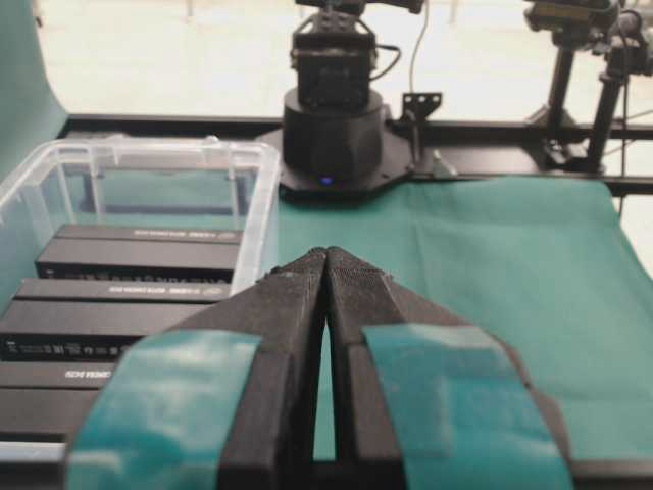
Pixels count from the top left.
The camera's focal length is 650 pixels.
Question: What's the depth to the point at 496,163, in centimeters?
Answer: 83.2 cm

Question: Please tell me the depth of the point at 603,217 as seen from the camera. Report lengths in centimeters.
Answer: 72.4 cm

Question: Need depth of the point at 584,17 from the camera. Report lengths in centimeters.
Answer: 58.2 cm

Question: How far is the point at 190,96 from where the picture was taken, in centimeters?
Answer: 231.0 cm

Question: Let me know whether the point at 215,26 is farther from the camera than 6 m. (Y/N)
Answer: N

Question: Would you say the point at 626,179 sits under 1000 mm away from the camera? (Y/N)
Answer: Y

